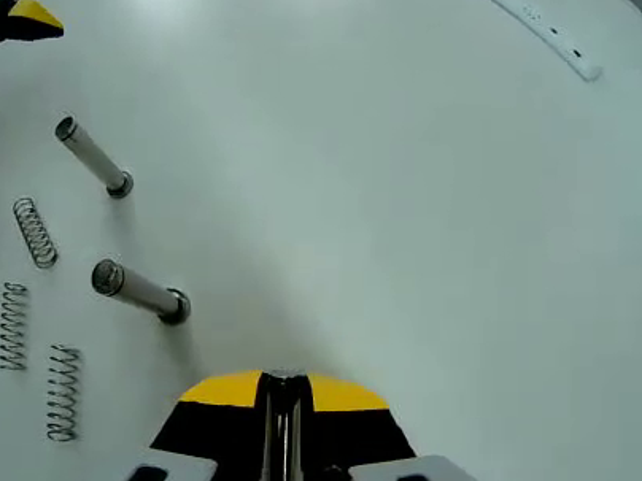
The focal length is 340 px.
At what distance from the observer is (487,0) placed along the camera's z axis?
0.243m

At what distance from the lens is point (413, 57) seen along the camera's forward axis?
203 millimetres

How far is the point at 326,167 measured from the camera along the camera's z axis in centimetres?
17.1

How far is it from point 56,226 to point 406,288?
0.197 m

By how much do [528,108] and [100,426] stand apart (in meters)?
0.320

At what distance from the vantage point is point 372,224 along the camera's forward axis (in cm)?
16.1

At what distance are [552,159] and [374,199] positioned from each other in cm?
13.1

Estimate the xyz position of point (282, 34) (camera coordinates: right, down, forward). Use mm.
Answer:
(-24, -148, 209)

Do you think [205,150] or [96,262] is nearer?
[96,262]

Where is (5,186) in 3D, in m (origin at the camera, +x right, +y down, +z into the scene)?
(-0.230, -0.035, 0.164)

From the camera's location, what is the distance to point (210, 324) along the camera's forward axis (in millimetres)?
143

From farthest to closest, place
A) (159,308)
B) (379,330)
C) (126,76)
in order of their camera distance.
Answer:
(126,76) → (379,330) → (159,308)

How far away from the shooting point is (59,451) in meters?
0.112

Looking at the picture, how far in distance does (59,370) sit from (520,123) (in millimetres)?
312

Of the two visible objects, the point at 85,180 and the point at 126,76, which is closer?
the point at 85,180

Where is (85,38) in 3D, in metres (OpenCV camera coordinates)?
(-0.221, -0.192, 0.219)

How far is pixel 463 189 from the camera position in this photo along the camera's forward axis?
6.64 inches

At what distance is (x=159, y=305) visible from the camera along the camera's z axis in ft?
0.399

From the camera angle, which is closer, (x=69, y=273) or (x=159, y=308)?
(x=159, y=308)

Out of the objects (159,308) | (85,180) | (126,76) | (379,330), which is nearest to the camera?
(159,308)

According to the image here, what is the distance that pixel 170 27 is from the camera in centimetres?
21.6

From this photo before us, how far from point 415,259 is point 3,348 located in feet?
0.761

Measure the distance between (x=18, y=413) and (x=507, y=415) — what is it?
10.30 inches
